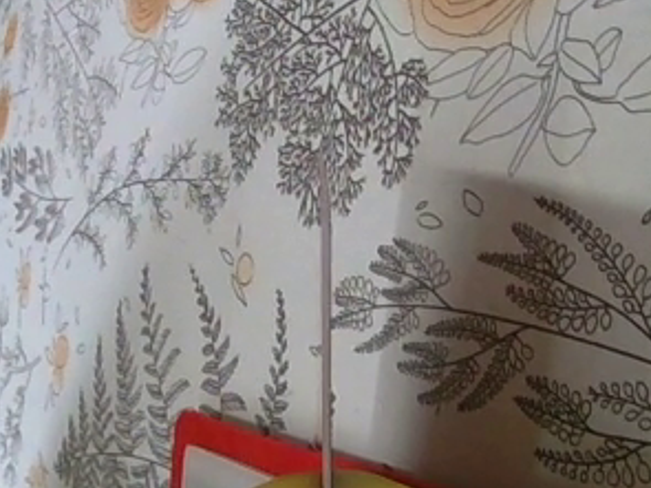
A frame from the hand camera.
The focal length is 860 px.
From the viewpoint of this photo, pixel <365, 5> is 6.5 inches away.
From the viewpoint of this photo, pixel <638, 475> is 4.2 inches away.
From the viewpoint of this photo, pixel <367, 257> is 6.2 inches away.
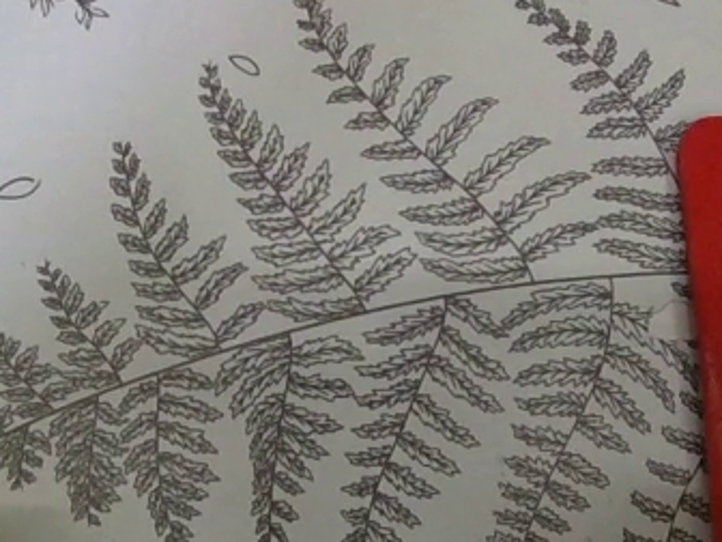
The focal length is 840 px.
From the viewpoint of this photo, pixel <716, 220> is 4.8 inches away.
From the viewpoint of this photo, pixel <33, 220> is 4.8 inches away.
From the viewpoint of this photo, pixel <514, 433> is 4.7 inches away.
